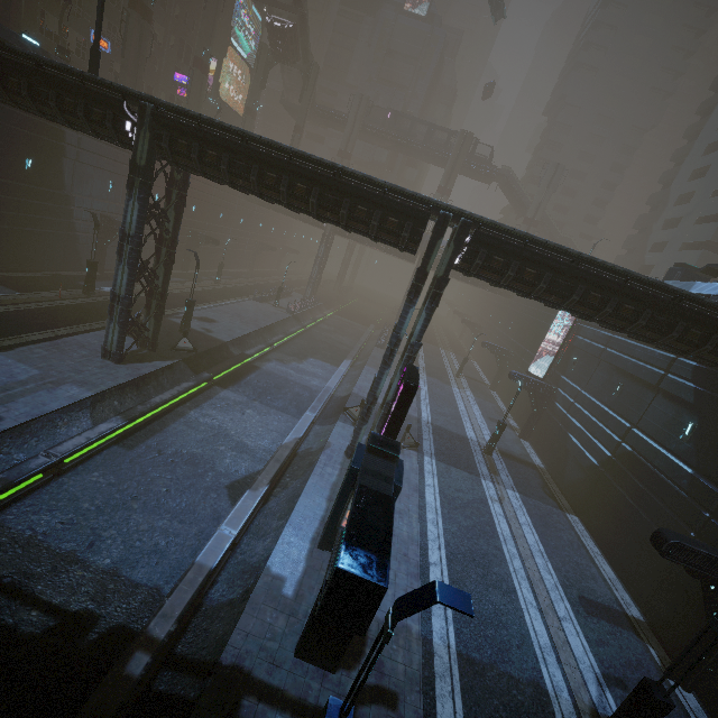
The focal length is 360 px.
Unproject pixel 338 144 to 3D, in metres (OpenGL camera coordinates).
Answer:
(-4.12, 42.68, -71.31)

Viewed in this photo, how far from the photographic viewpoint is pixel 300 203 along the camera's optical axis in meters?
15.1

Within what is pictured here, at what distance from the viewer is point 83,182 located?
27281 millimetres

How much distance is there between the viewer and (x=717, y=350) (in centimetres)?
1412

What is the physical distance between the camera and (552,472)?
24547 millimetres

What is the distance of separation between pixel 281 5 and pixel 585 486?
191 feet

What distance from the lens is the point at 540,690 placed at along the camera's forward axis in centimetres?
1023

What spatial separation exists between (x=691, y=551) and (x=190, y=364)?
23993 millimetres

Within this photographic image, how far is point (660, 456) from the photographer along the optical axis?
651 inches

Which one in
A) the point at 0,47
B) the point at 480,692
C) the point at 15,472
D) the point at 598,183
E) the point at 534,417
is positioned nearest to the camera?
the point at 480,692

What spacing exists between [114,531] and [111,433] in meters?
4.93

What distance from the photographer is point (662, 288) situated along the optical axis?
13.9 metres

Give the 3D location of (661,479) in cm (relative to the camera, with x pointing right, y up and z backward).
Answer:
(1349, -538, -1602)

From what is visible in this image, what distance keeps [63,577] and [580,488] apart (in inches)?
949

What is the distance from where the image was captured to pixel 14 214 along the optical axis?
23.4 meters

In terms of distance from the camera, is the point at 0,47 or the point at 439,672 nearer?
the point at 439,672

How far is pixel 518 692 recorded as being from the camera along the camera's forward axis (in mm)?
9961

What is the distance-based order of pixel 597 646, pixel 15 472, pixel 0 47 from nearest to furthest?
pixel 15 472 < pixel 597 646 < pixel 0 47

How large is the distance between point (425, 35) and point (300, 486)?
79122 millimetres

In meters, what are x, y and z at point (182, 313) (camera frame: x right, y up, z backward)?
(-14.20, 3.65, -28.86)

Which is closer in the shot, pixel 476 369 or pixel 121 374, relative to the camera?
pixel 121 374

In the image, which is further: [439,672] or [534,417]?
[534,417]

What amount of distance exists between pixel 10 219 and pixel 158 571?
26.0 metres
